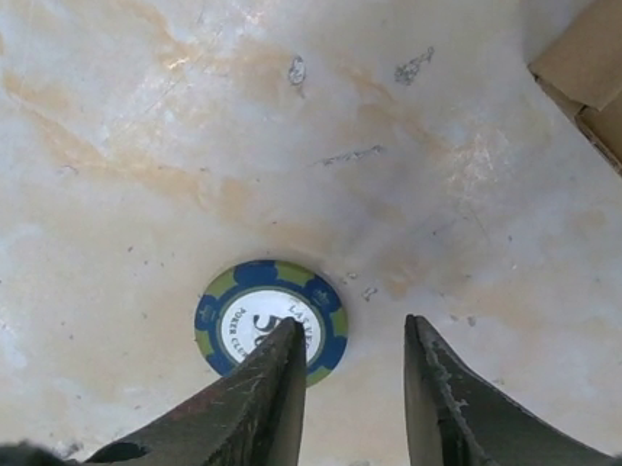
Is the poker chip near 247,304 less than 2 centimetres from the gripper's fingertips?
No.
